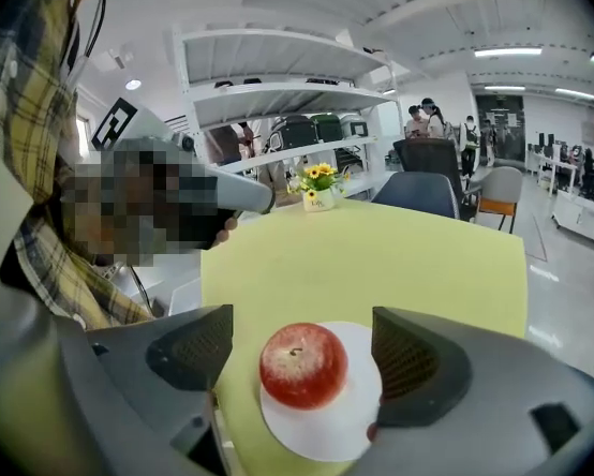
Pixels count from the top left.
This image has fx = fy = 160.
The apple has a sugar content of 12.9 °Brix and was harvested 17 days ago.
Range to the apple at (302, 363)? about 10.8 cm
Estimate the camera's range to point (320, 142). about 105.2 cm
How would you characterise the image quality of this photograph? The image is brightly lit with strong wide-angle distortion, and an area on the left has been pixelated.
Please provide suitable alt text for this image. A gripper is positioned at an apple and a plate on a table in a busy indoor workspace.
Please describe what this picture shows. A wide-angle view from a gripper shows a red apple and a white plate on a yellow-green table, with yellow flowers, metal shelving, chairs and several people in the room beyond.
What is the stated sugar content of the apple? The stated sugar content of the apple is 12.9 °Brix.
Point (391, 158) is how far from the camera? about 439.5 cm
